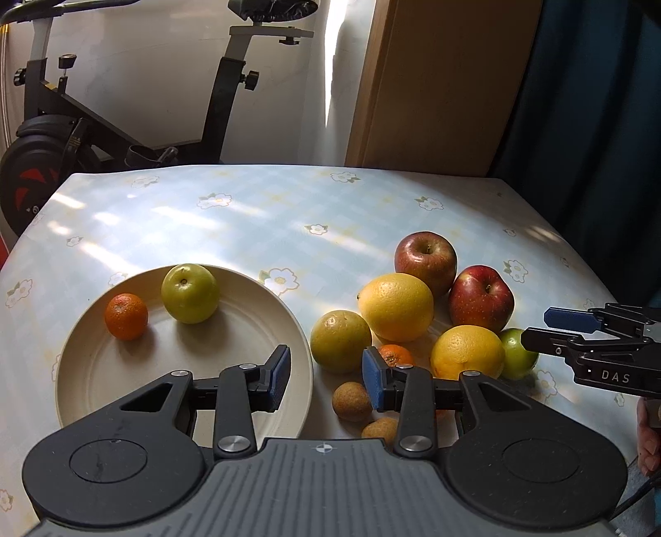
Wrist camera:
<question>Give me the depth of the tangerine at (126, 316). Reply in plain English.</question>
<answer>19.9 cm from the camera.</answer>
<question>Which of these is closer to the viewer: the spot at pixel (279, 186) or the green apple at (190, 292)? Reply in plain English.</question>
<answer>The green apple at (190, 292) is the nearer one.</answer>
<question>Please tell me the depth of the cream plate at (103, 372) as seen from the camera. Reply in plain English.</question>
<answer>18.7 cm or so.</answer>
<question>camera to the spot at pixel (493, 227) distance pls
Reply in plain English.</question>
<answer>The spot at pixel (493, 227) sits about 42.4 cm away.</answer>
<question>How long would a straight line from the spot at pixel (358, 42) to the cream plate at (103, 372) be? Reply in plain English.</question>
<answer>Around 63.9 cm, point to point.</answer>
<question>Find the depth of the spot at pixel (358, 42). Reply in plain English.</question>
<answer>Maybe 46.1 cm.</answer>
